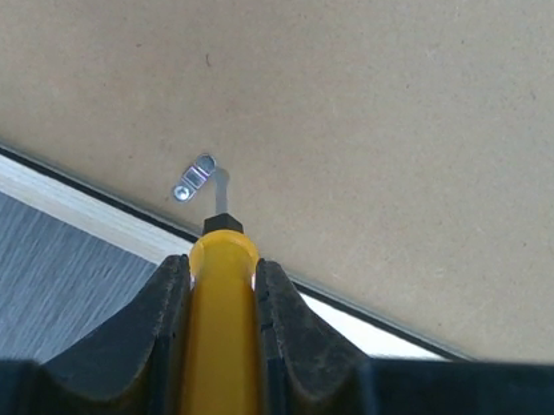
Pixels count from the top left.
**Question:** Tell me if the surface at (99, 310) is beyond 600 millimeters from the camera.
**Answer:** no

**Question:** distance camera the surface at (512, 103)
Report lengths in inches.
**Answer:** Roughly 8.3 inches from the viewpoint.

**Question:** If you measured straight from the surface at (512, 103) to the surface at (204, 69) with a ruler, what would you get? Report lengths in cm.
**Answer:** Roughly 11.1 centimeters in a straight line.

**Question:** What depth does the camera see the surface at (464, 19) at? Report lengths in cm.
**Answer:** About 20.3 centimeters from the camera.

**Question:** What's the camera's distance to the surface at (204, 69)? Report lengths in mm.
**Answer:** The depth is 212 millimeters.

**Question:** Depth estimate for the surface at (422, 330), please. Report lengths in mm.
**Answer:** 236 millimeters, roughly.

